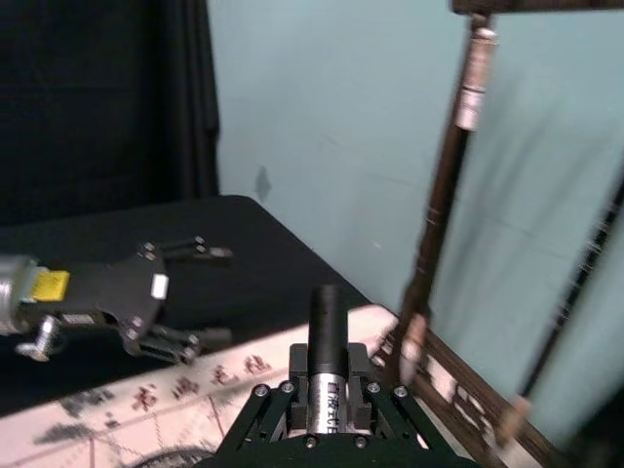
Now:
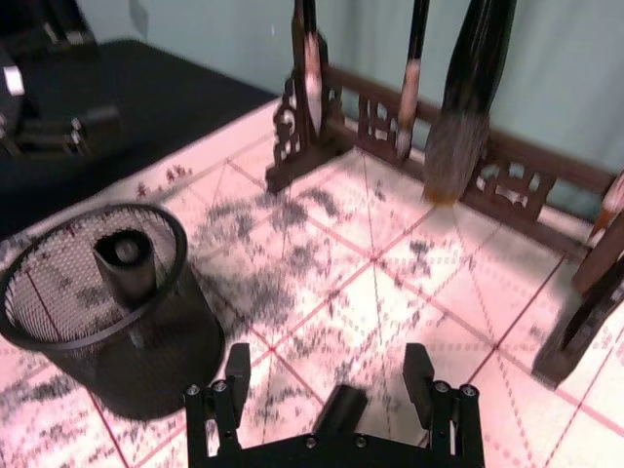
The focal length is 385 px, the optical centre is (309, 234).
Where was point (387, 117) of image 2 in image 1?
[486, 416]
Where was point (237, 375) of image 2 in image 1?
on the gripper
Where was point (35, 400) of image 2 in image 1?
out of view
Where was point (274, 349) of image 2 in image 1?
out of view
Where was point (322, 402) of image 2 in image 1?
out of view
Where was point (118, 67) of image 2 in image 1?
[232, 223]
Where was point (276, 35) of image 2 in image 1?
[380, 249]
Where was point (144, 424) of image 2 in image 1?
out of view
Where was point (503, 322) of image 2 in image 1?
out of view
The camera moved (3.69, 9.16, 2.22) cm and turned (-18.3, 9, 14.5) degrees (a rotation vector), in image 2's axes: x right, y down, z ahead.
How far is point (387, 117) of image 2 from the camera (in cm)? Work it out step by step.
Same point in image 1: (486, 416)
Lens distortion: small
Without the rotation = (486, 416) rotated by (18.3, -9, -14.5) degrees = (427, 241)
Shift in y = 241 - 117 = 124 px
Pixels from centre = 241 - 234 = 7 px
Depth = (focal length * move down - pixels from centre * move ahead) / shift = (385 * 9.16 - 7 * 2.22) / 124 = (3526.6 - 15.54) / 124 = 3511.06 / 124 = 28.3 cm
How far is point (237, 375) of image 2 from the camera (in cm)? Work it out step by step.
Same point in image 1: it moves with the camera, so can't triangulate
Depth ~ 14.3 cm
